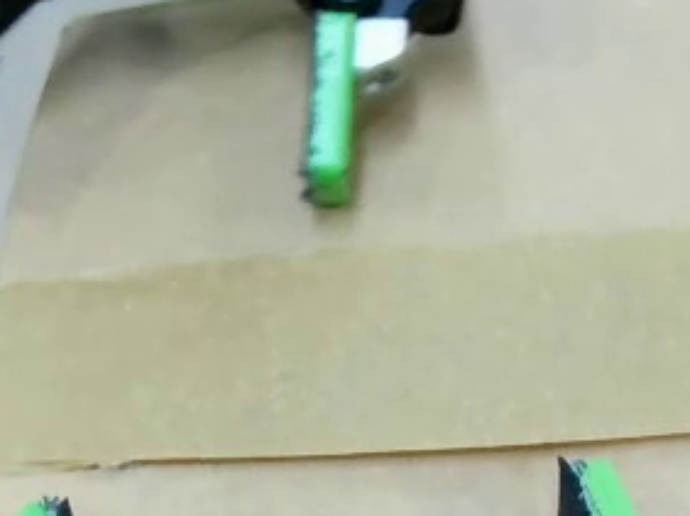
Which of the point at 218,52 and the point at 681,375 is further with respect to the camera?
the point at 218,52

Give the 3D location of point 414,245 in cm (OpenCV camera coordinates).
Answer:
(1.4, -0.2, 17.5)

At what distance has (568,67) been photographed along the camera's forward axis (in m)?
0.20

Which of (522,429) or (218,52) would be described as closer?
(522,429)

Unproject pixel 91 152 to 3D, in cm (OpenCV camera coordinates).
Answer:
(-6.0, -2.5, 20.4)

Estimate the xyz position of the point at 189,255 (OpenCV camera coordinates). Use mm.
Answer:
(-32, -1, 181)

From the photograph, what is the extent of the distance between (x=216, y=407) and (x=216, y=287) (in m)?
0.03

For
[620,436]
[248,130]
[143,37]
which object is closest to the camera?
[620,436]

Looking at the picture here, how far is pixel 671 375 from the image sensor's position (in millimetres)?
151

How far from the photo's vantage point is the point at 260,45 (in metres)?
0.22

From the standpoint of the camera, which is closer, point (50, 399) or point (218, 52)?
point (50, 399)

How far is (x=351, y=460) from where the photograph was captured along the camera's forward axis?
150mm

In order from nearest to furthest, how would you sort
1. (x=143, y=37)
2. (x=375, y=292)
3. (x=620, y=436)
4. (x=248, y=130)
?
(x=620, y=436) → (x=375, y=292) → (x=248, y=130) → (x=143, y=37)

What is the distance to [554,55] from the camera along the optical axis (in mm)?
202

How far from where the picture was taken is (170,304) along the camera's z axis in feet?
0.57

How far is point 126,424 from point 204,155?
0.07 metres

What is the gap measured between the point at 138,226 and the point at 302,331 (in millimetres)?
47

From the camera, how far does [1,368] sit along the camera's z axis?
0.557 feet

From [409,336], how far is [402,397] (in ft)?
0.04

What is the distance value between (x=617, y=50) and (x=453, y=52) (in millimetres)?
39

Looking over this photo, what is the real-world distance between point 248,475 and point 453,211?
67 mm

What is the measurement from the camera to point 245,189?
0.19 m

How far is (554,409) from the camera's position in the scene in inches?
5.91
